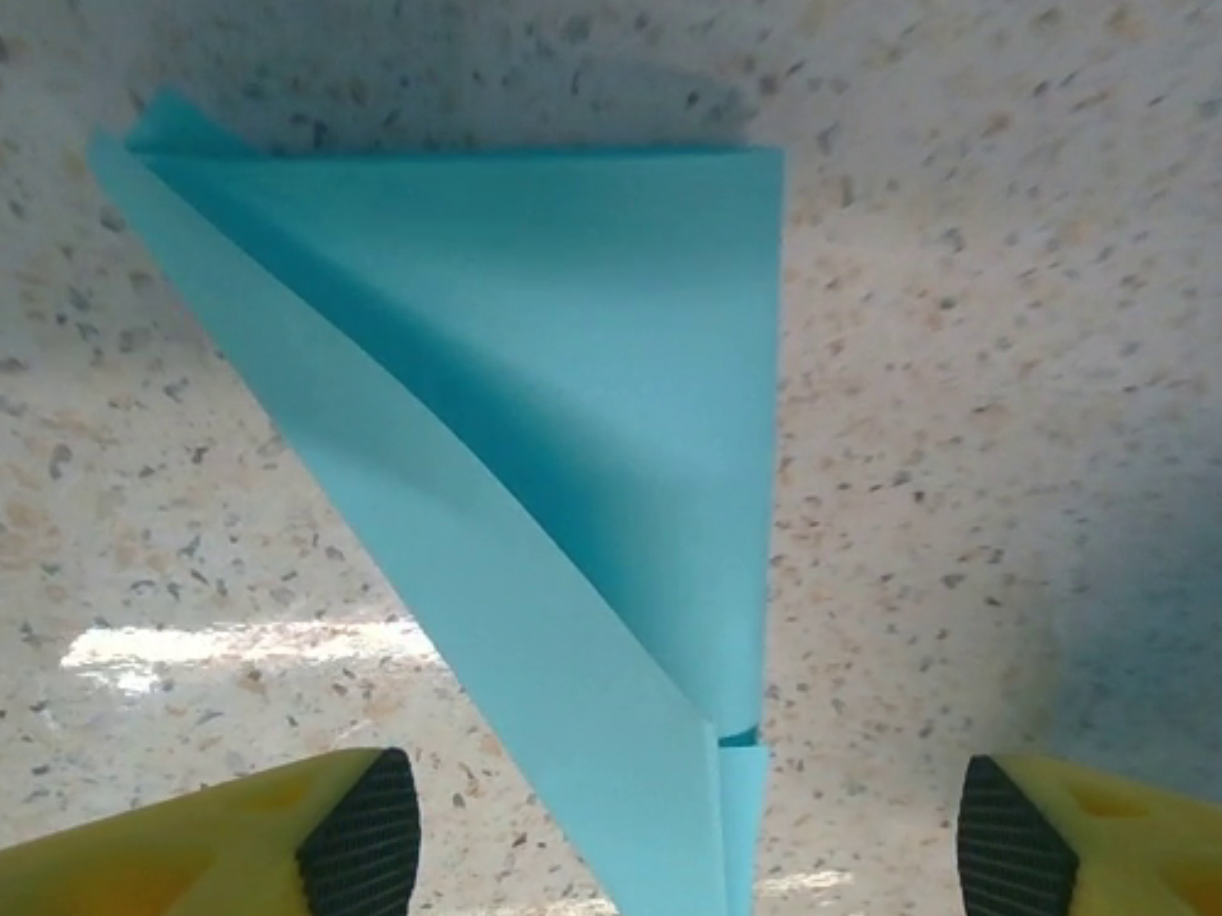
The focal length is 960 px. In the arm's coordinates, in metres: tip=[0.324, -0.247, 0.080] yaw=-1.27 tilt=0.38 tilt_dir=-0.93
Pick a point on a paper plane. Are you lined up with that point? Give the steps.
Paper plane: at (552, 473)
Going straight down, the gripper lands at: (551, 543)
Gap right in the image ~ 0.000 m
Gap up in the image ~ 0.011 m
Image right, in the arm's axes = (cos(yaw), sin(yaw)) = (cos(-1.27), sin(-1.27)) = (0.296, -0.955)
Image up, in the arm's axes = (-sin(yaw), cos(yaw)) = (0.955, 0.296)
Move = gap right * image right + gap up * image up = 0.000 * (0.296, -0.955) + 0.011 * (0.955, 0.296) = (0.011, 0.003) m
Target = tip + move = (0.324, -0.247) + (0.011, 0.003) = (0.335, -0.244) m
Distance to move = sqrt(0.011**2 + 0.003**2) = 0.011 m
Lined up (within 0.02 m)? 0.011 < 0.02, so yes
